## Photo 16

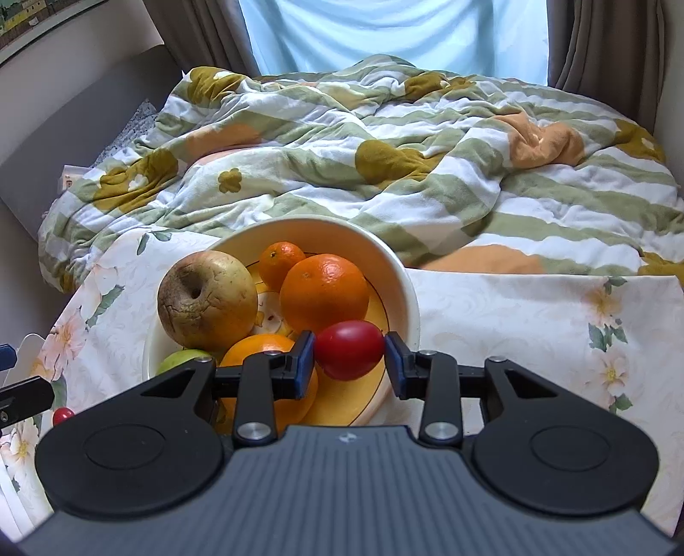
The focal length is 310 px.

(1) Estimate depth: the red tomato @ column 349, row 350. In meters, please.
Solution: 0.124 meters.
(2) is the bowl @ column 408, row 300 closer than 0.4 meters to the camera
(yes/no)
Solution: Yes.
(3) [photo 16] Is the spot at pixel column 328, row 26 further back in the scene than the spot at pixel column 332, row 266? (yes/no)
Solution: Yes.
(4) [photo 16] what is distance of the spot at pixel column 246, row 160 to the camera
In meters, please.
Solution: 0.678 meters.
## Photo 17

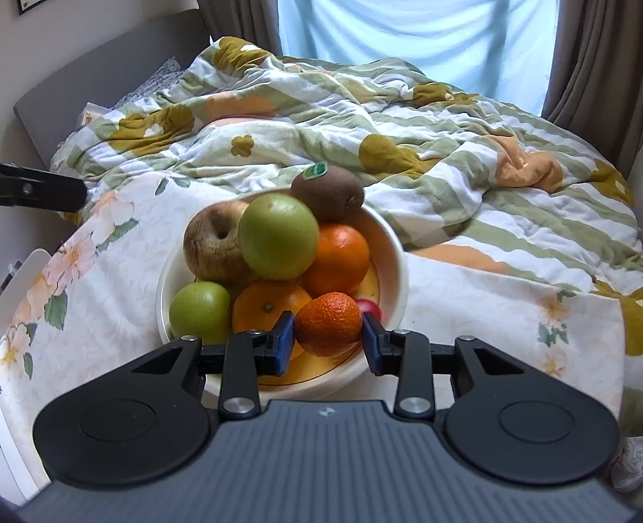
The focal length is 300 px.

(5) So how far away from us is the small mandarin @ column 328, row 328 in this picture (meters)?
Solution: 0.123 meters.
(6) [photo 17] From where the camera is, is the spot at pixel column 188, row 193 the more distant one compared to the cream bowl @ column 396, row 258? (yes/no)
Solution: Yes.
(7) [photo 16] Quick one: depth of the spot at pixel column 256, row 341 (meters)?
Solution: 0.163 meters.
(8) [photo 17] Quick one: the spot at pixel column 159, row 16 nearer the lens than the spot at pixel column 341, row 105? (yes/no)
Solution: No.
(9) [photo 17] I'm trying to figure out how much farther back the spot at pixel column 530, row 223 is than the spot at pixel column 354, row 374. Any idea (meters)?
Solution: 0.347 meters.
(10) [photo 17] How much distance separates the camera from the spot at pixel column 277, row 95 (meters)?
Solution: 0.775 meters.
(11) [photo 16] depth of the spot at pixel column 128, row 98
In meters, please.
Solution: 1.036 meters.
